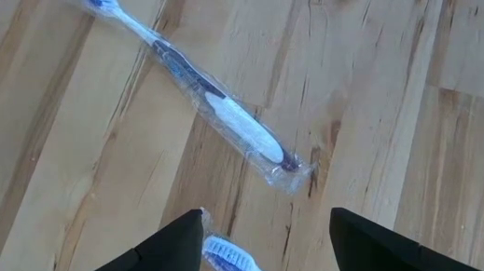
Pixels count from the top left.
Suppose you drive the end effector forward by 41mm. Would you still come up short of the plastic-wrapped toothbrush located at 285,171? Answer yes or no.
yes
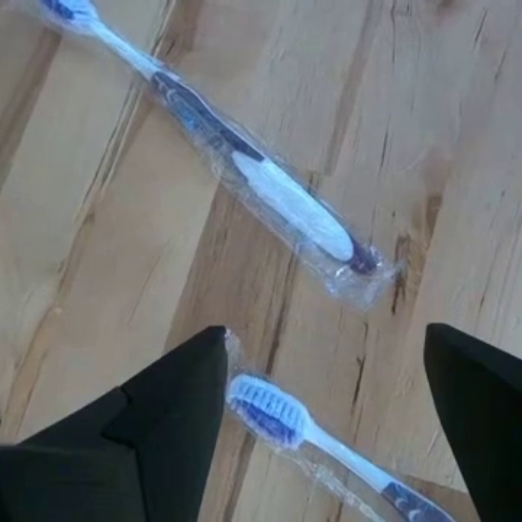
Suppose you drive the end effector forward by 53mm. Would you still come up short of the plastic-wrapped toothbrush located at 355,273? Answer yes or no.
yes
